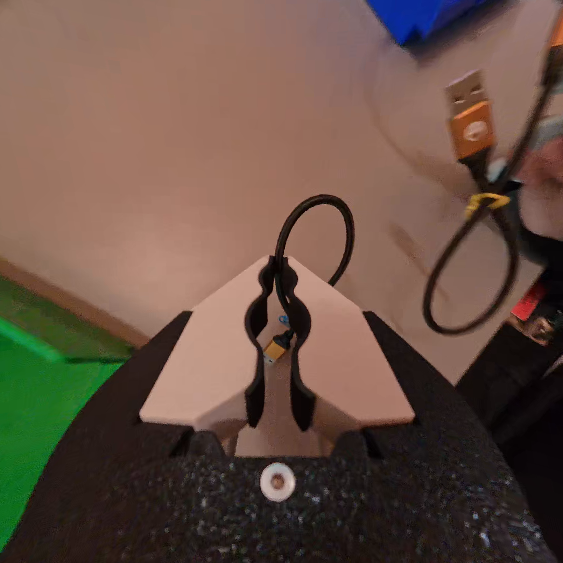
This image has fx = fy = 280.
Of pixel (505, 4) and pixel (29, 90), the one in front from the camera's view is pixel (29, 90).
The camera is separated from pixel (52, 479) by fifty-two millimetres.
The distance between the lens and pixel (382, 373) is seventy-four millimetres.
